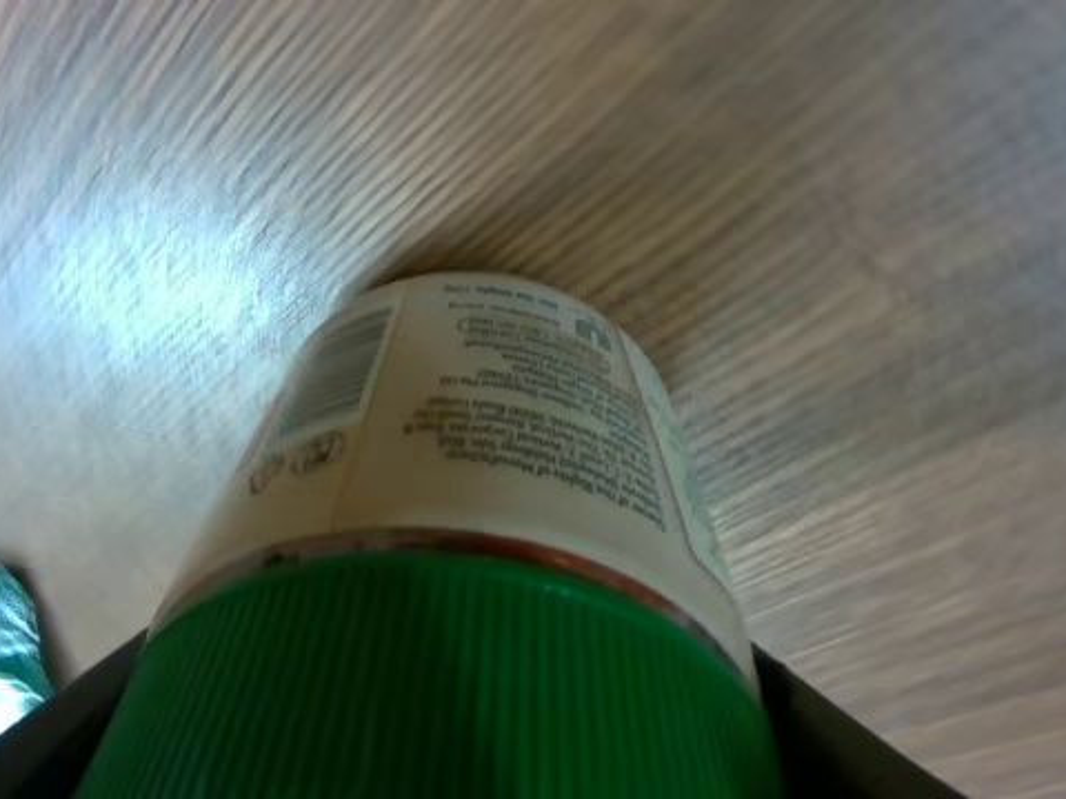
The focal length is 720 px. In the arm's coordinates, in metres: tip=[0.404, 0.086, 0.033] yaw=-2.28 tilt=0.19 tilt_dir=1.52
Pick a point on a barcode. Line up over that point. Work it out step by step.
Barcode: pixel (327, 378)
Spot straight below the gripper: (479, 460)
Offset right in the picture ≈ -0.017 m
Offset up in the picture ≈ 0.033 m
Picture right, in the arm's axes = (cos(yaw), sin(yaw)) = (cos(-2.28), sin(-2.28)) = (-0.651, -0.759)
Picture up, in the arm's axes = (-sin(yaw), cos(yaw)) = (0.759, -0.651)
Move = offset right × picture right + offset up × picture up = -0.017 × (-0.651, -0.759) + 0.033 × (0.759, -0.651) = (0.036, -0.009) m
New position = tip + move = (0.404, 0.086) + (0.036, -0.009) = (0.440, 0.077) m
Distance to move = √(0.036² + (-0.009)²) = 0.037 m
Lined up already (within 0.02 m)? 0.037 ≥ 0.02, so no
